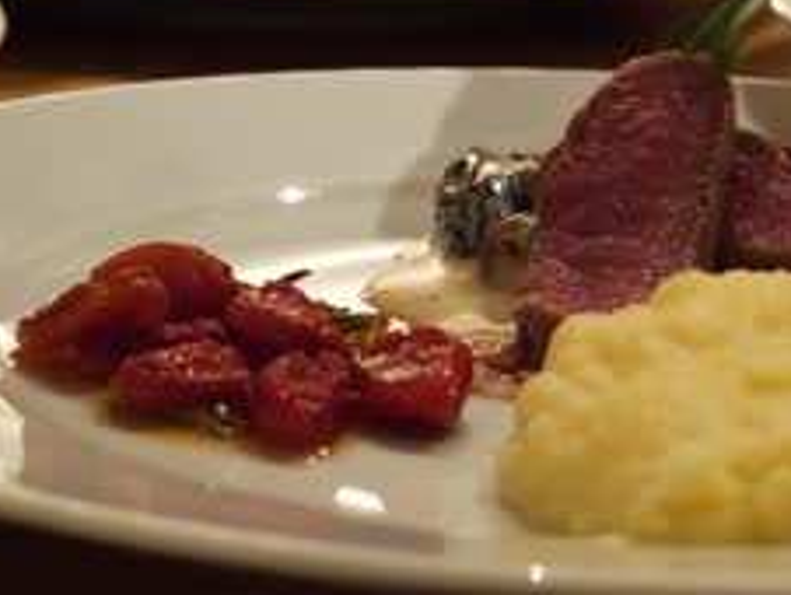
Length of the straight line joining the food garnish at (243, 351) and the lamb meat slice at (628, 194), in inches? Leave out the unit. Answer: 3.7
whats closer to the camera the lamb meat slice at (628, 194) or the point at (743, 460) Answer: point at (743, 460)
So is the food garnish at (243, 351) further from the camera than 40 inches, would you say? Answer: no
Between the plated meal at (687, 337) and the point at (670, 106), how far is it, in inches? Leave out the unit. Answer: 5.1
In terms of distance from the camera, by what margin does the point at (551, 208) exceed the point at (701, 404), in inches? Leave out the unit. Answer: 5.0
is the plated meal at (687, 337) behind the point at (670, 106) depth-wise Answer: no
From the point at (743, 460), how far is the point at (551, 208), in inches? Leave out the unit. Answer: 5.8
